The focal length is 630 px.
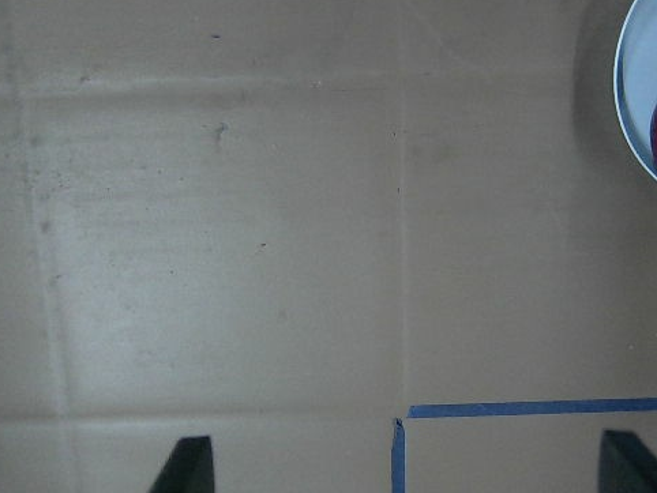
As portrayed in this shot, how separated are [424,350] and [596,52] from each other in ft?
0.769

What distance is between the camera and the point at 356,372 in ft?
1.506

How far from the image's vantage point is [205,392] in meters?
0.467

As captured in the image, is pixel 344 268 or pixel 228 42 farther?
pixel 344 268

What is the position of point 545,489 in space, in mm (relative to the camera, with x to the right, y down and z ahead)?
(164, 183, 475)

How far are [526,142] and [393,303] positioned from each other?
144 mm

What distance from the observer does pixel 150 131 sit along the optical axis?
0.423 m

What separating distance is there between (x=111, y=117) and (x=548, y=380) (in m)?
0.356

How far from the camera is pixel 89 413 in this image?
18.70 inches

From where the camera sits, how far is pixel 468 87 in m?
0.408

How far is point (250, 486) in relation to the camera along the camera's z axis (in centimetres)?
48.4

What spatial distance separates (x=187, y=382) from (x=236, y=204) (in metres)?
0.136

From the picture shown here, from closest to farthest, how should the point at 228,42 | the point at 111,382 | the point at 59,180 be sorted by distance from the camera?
the point at 228,42
the point at 59,180
the point at 111,382

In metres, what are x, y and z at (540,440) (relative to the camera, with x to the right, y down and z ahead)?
(0.157, 0.144, 0.466)

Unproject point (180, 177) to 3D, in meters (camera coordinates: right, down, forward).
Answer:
(-0.100, -0.047, 0.430)

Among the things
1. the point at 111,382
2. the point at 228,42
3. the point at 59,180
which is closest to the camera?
the point at 228,42

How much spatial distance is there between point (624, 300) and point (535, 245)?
0.253ft

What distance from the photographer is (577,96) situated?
40.6 centimetres

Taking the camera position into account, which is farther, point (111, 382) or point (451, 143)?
point (111, 382)

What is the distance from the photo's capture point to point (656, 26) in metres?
0.385

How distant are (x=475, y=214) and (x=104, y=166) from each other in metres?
0.253

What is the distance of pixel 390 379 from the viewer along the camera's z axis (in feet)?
1.506

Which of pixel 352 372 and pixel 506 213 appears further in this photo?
pixel 352 372
